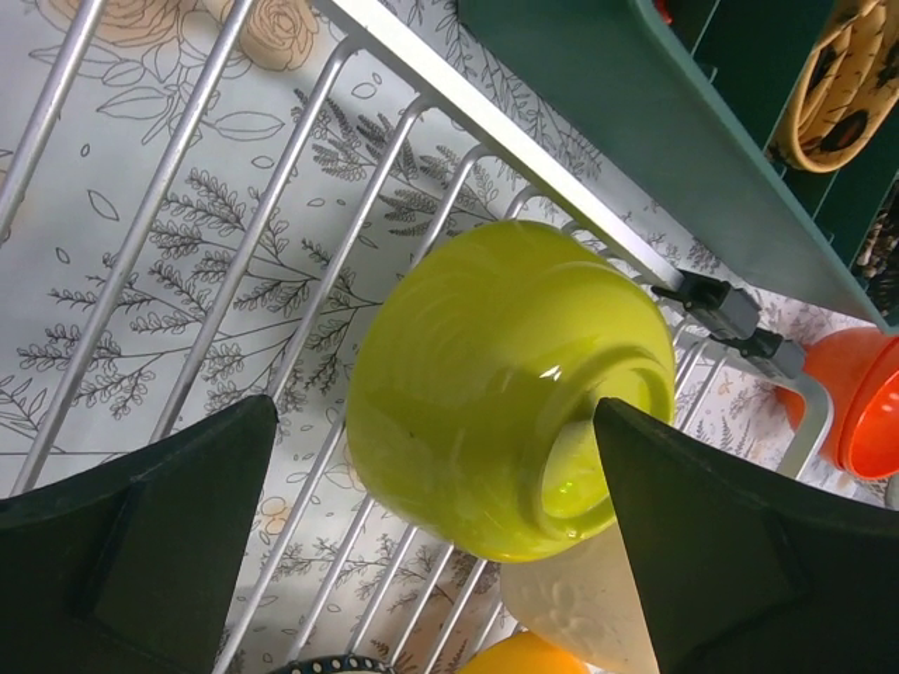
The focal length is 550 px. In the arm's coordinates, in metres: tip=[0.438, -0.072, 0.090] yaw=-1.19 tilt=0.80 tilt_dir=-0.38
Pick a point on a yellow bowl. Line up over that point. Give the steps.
Yellow bowl: pixel (492, 354)
Going straight down, the gripper lands at: (433, 408)
Offset right in the picture ≈ 0.007 m
Offset up in the picture ≈ 0.019 m
Picture right, in the arm's axes = (cos(yaw), sin(yaw)) = (cos(-1.19), sin(-1.19)) = (0.372, -0.928)
Picture up, in the arm's axes = (-sin(yaw), cos(yaw)) = (0.928, 0.372)
Move = offset right * picture right + offset up * picture up = 0.007 * (0.372, -0.928) + 0.019 * (0.928, 0.372) = (0.020, 0.001) m
Goal = tip + move = (0.438, -0.072) + (0.020, 0.001) = (0.458, -0.071) m
Distance to move = sqrt(0.020^2 + 0.001^2) = 0.02002 m
Lined up before the move (within 0.02 m)? 0.02002 >= 0.02, so no
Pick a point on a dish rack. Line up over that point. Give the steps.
Dish rack: pixel (717, 316)
Going straight down, the gripper lands at: (433, 408)
Offset right in the picture ≈ 0.108 m
Offset up in the picture ≈ 0.013 m
Picture right, in the arm's axes = (cos(yaw), sin(yaw)) = (cos(-1.19), sin(-1.19)) = (0.372, -0.928)
Picture up, in the arm's axes = (-sin(yaw), cos(yaw)) = (0.928, 0.372)
Move = offset right * picture right + offset up * picture up = 0.108 * (0.372, -0.928) + 0.013 * (0.928, 0.372) = (0.052, -0.095) m
Goal = tip + move = (0.438, -0.072) + (0.052, -0.095) = (0.490, -0.167) m
Distance to move = sqrt(0.052^2 + (-0.095)^2) = 0.108 m
Lined up before the move (within 0.02 m)? 0.108 >= 0.02, so no
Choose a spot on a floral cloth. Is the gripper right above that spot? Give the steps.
Floral cloth: pixel (142, 66)
Going straight down, the gripper lands at: (433, 408)
Offset right in the picture ≈ -0.048 m
Offset up in the picture ≈ 0.088 m
Picture right, in the arm's axes = (cos(yaw), sin(yaw)) = (cos(-1.19), sin(-1.19)) = (0.372, -0.928)
Picture up, in the arm's axes = (-sin(yaw), cos(yaw)) = (0.928, 0.372)
Move = offset right * picture right + offset up * picture up = -0.048 * (0.372, -0.928) + 0.088 * (0.928, 0.372) = (0.064, 0.077) m
Goal = tip + move = (0.438, -0.072) + (0.064, 0.077) = (0.502, 0.005) m
Distance to move = sqrt(0.064^2 + 0.077^2) = 0.100 m
Lined up (within 0.02 m)? 0.100 >= 0.02, so no
